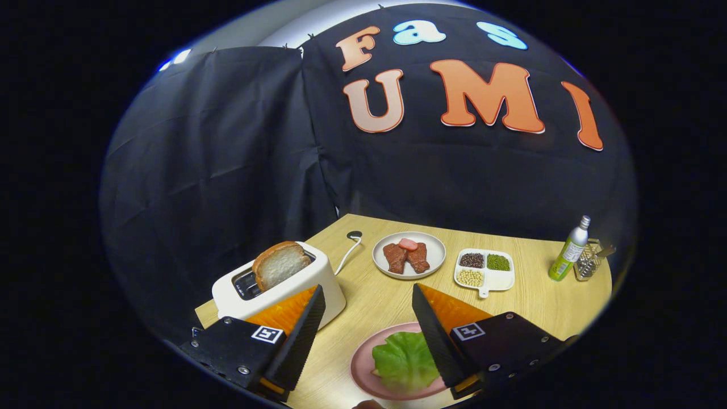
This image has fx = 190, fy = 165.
From where this photo was taken, how far away is pixel (389, 263) (metres)? Tell me briefly.
Somewhere near 0.462 metres.

The cloth-walled table seen at (385, 300) — depth (metres)? Tell me briefly.
Around 0.360 metres.

Pixel (523, 201) or pixel (341, 142): which one is farther away from the camera? Answer in a sentence.
My answer is pixel (341, 142).

Can you tell how far pixel (282, 254) is from the camera (metres)? Tell me briefly.
Maybe 0.230 metres.

Range to pixel (356, 216) (metres)? Answer in a sentence.
Its depth is about 0.825 metres.

Depth of pixel (395, 109) from the viewer (metres)? Tell me briefly.
0.655 metres, roughly.

